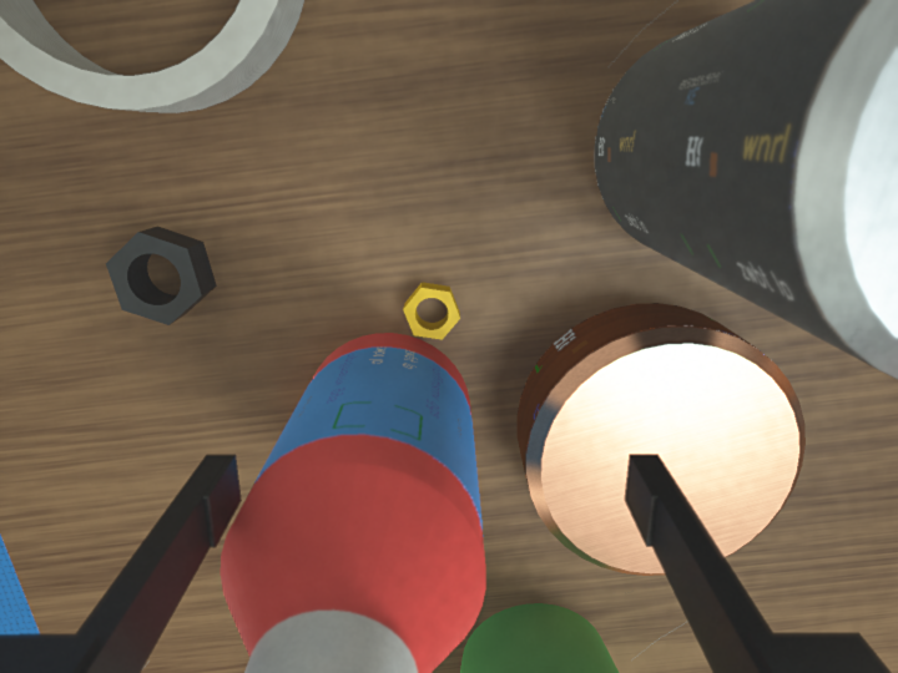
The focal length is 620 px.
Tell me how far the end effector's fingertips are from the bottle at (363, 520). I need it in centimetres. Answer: 2.3
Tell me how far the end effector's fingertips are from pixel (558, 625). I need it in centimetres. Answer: 12.9
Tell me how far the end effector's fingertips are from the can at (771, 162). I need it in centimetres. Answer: 8.9
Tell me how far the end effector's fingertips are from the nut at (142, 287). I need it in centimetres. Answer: 12.1
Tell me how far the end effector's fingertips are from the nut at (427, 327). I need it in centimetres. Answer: 7.4
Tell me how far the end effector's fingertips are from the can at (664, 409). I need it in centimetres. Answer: 8.0
